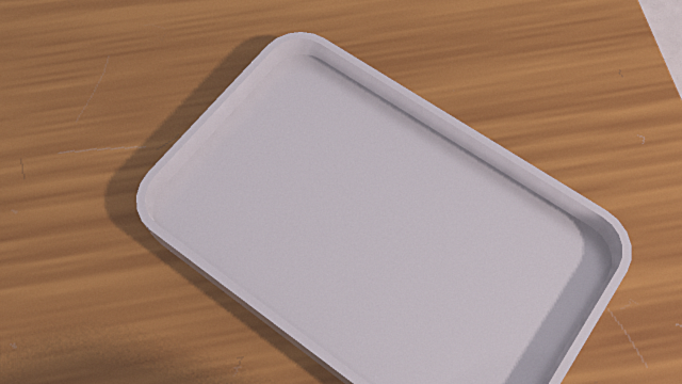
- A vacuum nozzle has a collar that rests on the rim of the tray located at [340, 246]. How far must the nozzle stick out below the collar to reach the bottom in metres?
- 0.012 m
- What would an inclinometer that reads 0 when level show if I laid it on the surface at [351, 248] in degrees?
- 0°
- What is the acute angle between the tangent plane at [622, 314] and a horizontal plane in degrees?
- 0°
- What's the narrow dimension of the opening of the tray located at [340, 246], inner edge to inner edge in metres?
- 0.102 m
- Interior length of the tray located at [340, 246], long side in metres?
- 0.162 m
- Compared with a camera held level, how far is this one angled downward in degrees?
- 66°
